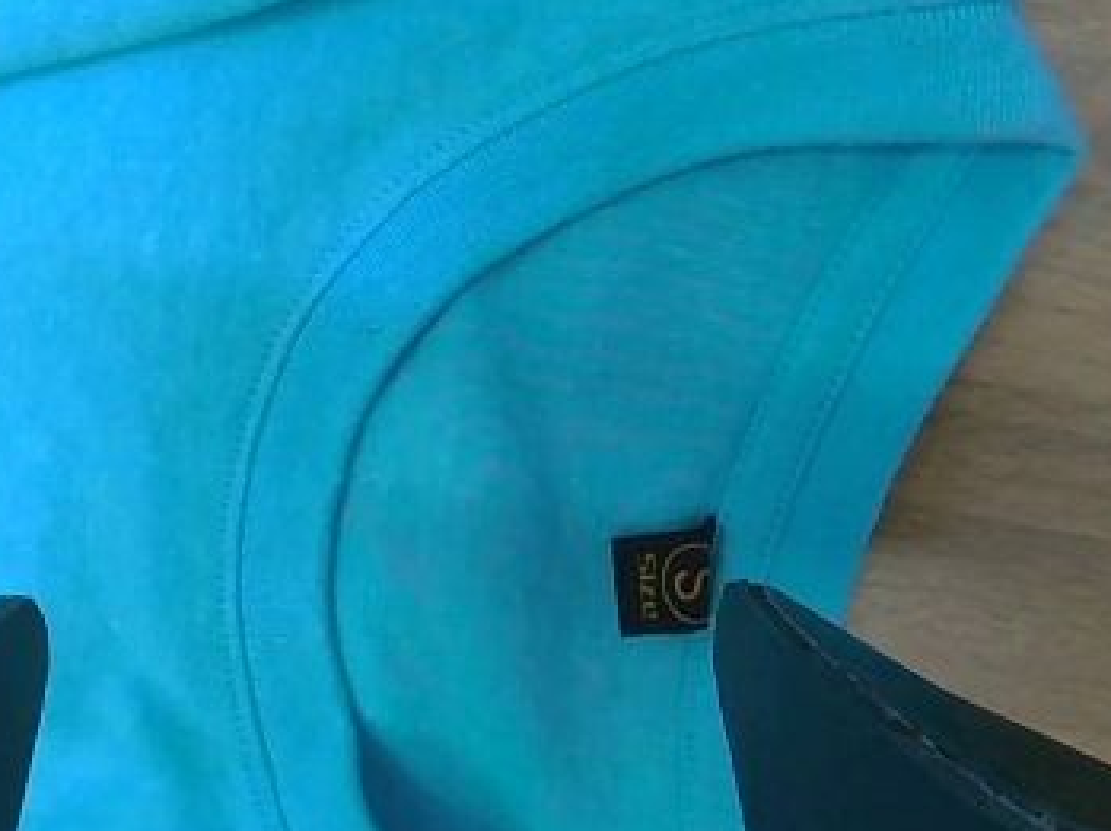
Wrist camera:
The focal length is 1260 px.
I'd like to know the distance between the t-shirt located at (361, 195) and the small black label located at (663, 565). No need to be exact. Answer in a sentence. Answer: The t-shirt located at (361, 195) and the small black label located at (663, 565) are 3 inches apart.
